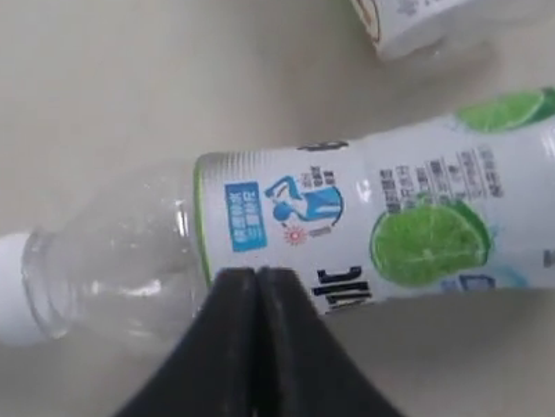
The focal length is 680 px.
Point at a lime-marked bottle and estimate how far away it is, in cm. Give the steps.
Location: (522, 189)
Opposite edges: (300, 147), (326, 312)
Apparent span = √((326 - 300)² + (312 - 147)²) = 167 px
Real span ≈ 5.6 cm
Distance = focal length × real span / apparent span = 680 × 5.6 / 167 = 22.8 cm
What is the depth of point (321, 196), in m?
0.223
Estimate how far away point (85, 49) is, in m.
0.303
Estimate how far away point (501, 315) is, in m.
0.273
